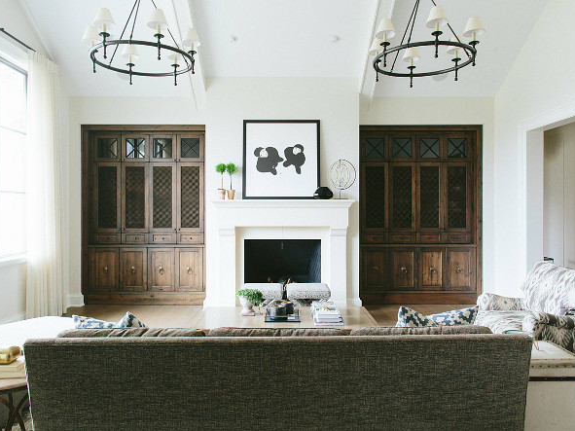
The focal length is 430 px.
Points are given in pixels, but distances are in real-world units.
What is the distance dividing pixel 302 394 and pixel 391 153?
4918mm

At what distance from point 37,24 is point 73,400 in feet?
16.3

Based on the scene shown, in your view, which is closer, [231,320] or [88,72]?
[231,320]

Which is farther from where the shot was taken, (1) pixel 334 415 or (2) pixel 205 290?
(2) pixel 205 290

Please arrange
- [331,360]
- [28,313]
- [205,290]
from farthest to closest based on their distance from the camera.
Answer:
[205,290]
[28,313]
[331,360]

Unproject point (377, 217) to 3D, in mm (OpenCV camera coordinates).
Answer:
(1280, 28, 6225)

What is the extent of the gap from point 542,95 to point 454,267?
2476 millimetres

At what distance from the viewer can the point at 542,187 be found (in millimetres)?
5385

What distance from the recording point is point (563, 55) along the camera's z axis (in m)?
4.58

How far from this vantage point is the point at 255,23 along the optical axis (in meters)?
5.10

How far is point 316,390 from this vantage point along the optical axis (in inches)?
71.7

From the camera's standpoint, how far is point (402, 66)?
5578 mm

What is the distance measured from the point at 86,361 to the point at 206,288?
13.6ft

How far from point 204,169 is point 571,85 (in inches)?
174

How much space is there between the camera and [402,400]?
5.99ft

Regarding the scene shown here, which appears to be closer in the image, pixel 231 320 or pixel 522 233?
pixel 231 320

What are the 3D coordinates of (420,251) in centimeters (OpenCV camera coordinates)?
(189, 51, 619)

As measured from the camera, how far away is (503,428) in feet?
6.14

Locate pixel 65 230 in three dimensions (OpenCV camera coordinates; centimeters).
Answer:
(-302, 20, 589)

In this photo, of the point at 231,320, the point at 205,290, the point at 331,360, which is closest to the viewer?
the point at 331,360

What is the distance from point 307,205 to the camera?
5623 millimetres

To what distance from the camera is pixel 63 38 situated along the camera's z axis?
5.31m

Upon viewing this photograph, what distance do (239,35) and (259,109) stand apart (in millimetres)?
958
